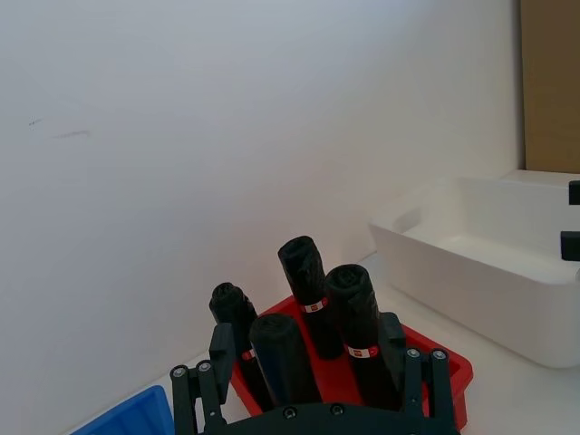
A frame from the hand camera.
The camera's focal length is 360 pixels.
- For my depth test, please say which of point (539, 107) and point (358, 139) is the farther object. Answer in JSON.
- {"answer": "point (539, 107)"}
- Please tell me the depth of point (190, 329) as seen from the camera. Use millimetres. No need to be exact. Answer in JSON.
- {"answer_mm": 524}
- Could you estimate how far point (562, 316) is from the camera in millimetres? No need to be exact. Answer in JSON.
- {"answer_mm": 317}
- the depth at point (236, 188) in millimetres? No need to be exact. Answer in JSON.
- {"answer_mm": 521}
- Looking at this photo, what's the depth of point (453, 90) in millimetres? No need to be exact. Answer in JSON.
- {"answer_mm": 697}
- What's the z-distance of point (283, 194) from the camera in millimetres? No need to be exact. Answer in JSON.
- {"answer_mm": 558}
